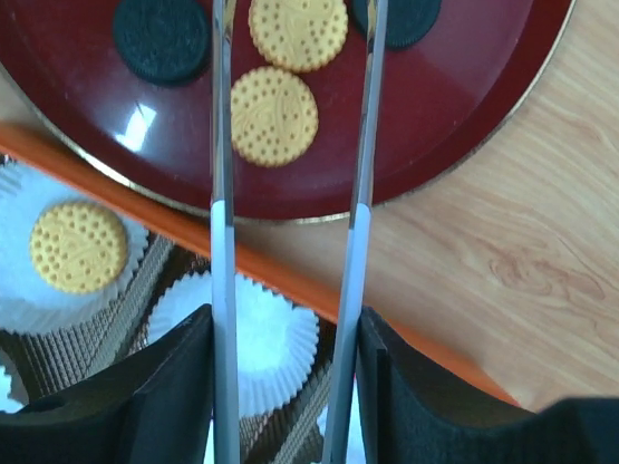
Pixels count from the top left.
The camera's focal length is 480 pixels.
I'm curious how wide the golden cookie at (79,234) is. (Unit: centimetres) Write numbers in words.

five centimetres

what is distance of the golden cookie at (79,234) to the camera
(Unit: centimetres) Write numbers in words.

twenty-four centimetres

How far is the golden cookie at (79,234) located from the red plate at (457,83)? (Unit: centimetres) Write numbers in words.

twenty-two centimetres

